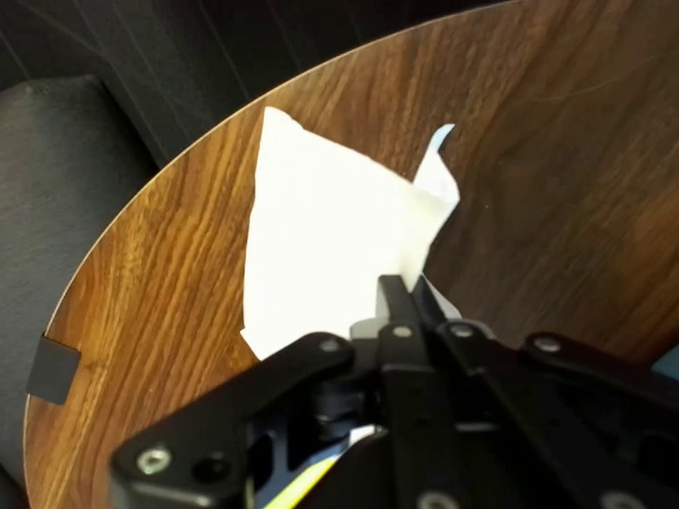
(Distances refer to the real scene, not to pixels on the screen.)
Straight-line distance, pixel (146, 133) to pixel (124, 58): 18.5 centimeters.
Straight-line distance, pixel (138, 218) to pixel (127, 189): 87.5 centimeters.
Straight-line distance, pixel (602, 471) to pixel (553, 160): 22.6 centimeters.
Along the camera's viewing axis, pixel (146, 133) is 131.2 centimeters out.
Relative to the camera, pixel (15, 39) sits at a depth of 122.4 centimeters.
